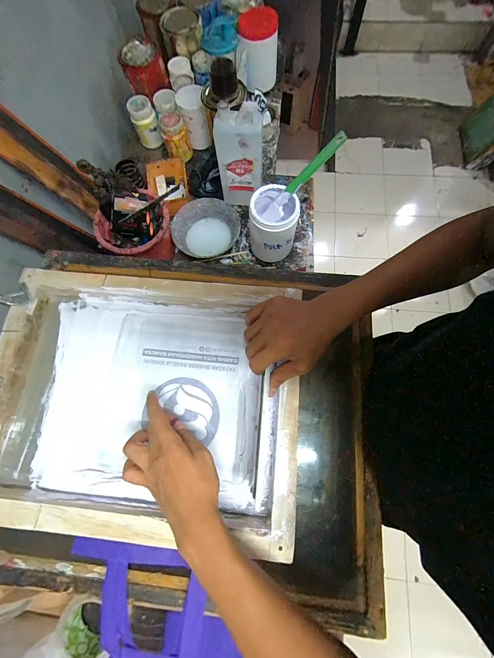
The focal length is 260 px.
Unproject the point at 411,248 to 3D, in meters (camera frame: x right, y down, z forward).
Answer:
(0.220, -0.108, 0.345)

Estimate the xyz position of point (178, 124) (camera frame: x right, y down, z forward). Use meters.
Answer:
(-0.171, -0.512, 0.648)

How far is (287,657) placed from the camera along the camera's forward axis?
22.2 centimetres

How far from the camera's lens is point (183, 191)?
697 millimetres

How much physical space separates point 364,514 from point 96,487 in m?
0.377

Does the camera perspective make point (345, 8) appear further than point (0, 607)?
Yes

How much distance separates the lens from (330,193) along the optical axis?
1.610m

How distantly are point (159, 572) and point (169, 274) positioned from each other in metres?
0.444

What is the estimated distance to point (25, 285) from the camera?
1.368 feet

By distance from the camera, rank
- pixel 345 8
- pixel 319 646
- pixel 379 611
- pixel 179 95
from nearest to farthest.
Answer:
1. pixel 319 646
2. pixel 379 611
3. pixel 179 95
4. pixel 345 8

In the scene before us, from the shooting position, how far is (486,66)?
1.669 metres

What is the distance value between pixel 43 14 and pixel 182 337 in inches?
31.20

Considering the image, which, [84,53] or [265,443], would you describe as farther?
[84,53]

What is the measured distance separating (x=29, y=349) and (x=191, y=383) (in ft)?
0.876

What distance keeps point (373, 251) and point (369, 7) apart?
149.6cm

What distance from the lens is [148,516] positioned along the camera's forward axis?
0.328 metres

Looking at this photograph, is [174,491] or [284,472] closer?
[174,491]

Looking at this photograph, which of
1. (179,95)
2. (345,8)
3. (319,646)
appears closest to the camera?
(319,646)

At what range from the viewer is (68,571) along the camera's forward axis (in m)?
0.346

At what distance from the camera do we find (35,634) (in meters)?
0.416

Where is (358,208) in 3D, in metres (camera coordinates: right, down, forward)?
(0.685, -0.744, 1.589)

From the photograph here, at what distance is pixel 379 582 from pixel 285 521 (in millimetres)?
156

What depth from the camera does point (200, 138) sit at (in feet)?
2.319
